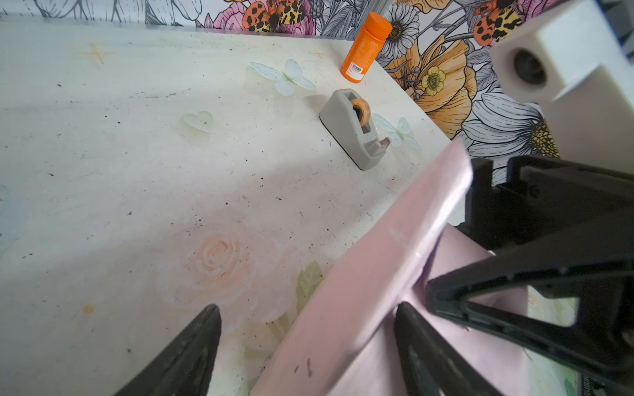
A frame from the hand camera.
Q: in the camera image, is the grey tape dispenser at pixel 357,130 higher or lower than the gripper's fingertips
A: In the camera image, the grey tape dispenser at pixel 357,130 appears higher than the gripper's fingertips.
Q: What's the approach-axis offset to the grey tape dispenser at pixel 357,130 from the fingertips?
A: About 27.2 cm, forward only.
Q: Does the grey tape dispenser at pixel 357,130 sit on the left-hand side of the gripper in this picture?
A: no
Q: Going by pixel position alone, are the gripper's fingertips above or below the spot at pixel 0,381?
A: In the picture, the gripper's fingertips are above the spot at pixel 0,381.
